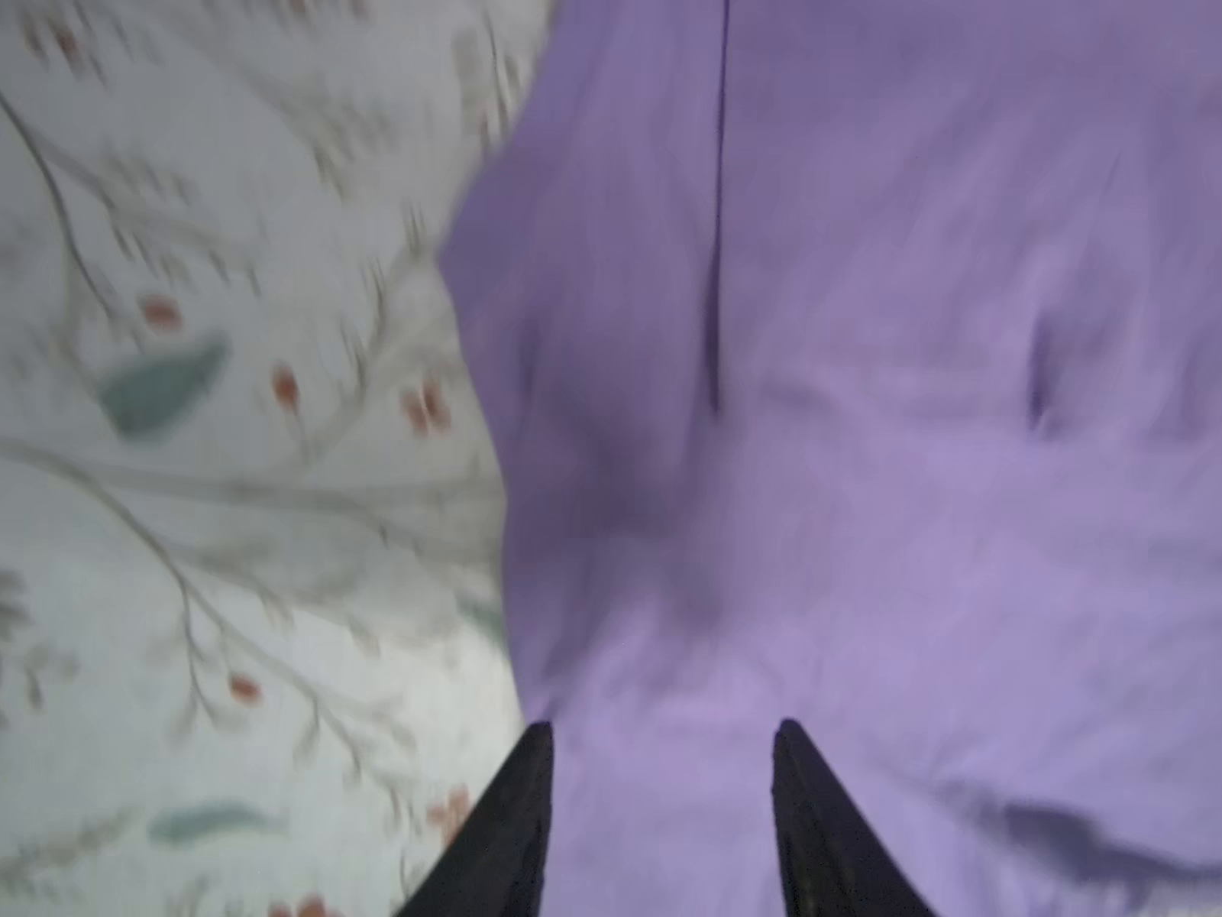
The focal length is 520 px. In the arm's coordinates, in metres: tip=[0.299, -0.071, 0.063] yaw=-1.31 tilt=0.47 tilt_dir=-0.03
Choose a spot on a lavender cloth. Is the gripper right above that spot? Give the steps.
Lavender cloth: at (926, 338)
Going straight down, the gripper lands at: (627, 648)
Error right in the image ~ 0.077 m
Error up in the image ~ 0.079 m
Image right, in the arm's axes = (cos(yaw), sin(yaw)) = (cos(-1.31), sin(-1.31)) = (0.258, -0.966)
Image up, in the arm's axes = (-sin(yaw), cos(yaw)) = (0.966, 0.258)
Move = error right * image right + error up * image up = 0.077 * (0.258, -0.966) + 0.079 * (0.966, 0.258) = (0.096, -0.054) m
New position = tip + move = (0.299, -0.071) + (0.096, -0.054) = (0.395, -0.125) m
Length of the move = sqrt(0.096**2 + (-0.054)**2) = 0.110 m
Lined up (within 0.02 m)? 0.110 >= 0.02, so no
